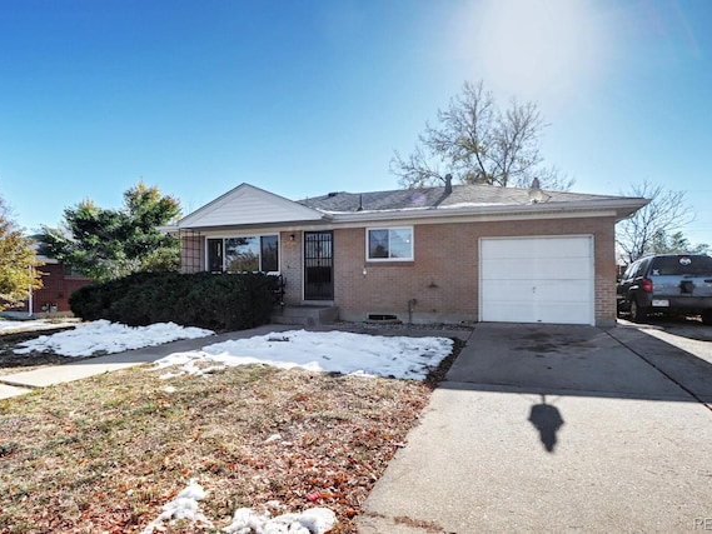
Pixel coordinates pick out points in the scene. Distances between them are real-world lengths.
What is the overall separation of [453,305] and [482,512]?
24.7 feet

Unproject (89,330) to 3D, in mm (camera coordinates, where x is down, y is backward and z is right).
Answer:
(1456, -8908, -6063)

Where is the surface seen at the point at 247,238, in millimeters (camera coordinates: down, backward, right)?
(-906, -12046, -3401)

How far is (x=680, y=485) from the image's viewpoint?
7.34ft

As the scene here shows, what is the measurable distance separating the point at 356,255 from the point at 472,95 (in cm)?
1754

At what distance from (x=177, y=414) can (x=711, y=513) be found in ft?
12.9

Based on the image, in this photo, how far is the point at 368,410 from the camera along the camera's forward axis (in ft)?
11.9

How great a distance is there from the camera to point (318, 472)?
2528 mm

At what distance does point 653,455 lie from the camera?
8.62ft

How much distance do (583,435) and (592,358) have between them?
2960mm

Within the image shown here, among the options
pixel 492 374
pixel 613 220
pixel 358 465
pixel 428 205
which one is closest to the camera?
pixel 358 465

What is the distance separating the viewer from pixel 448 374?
486 centimetres

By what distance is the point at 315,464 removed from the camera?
2.62m

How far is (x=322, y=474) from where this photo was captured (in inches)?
98.4

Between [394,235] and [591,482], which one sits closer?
[591,482]

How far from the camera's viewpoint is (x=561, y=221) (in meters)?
8.59

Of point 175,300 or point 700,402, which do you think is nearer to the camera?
point 700,402

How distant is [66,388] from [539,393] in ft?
17.7

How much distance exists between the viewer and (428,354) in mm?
5953

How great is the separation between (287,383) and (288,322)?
19.0 ft

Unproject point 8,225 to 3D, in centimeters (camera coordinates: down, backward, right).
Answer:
(-119, -1137, -1001)

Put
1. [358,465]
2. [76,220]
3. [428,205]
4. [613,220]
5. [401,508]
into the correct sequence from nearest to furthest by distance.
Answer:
[401,508]
[358,465]
[613,220]
[428,205]
[76,220]

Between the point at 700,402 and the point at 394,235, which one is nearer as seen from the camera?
the point at 700,402
